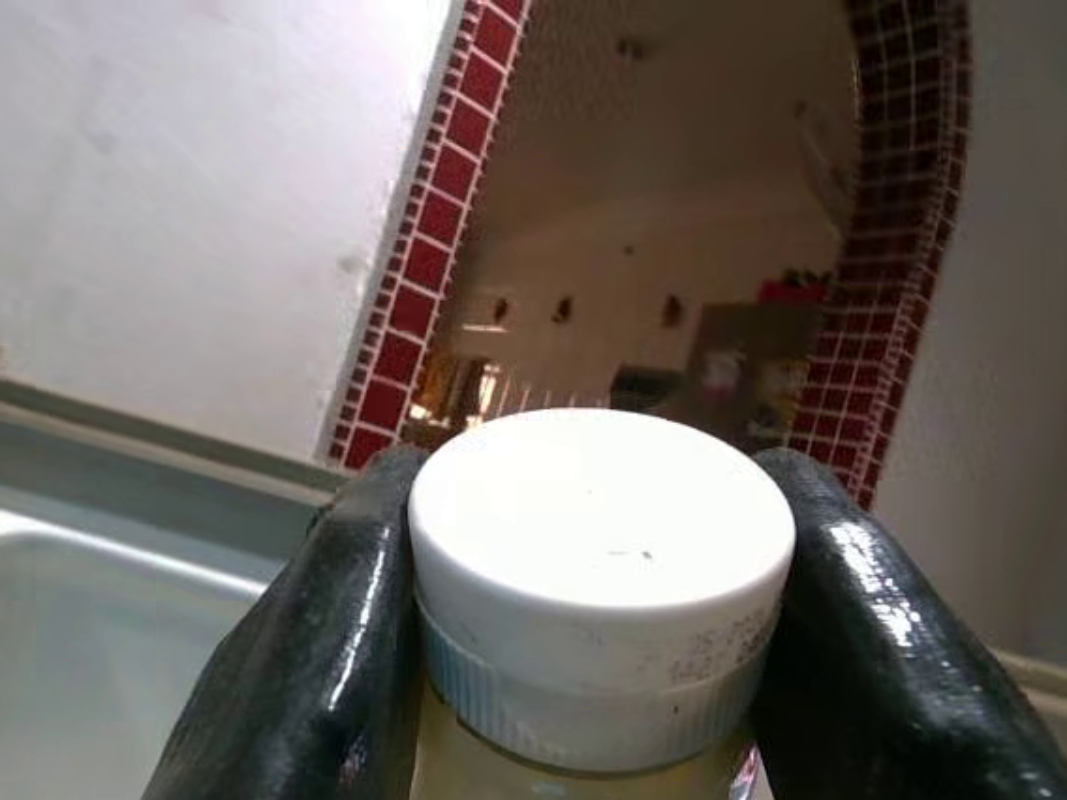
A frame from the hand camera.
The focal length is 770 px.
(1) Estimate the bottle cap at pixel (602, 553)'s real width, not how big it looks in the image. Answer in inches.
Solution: approx. 1.3 inches
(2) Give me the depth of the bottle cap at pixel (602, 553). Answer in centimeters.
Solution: approx. 6.6 centimeters
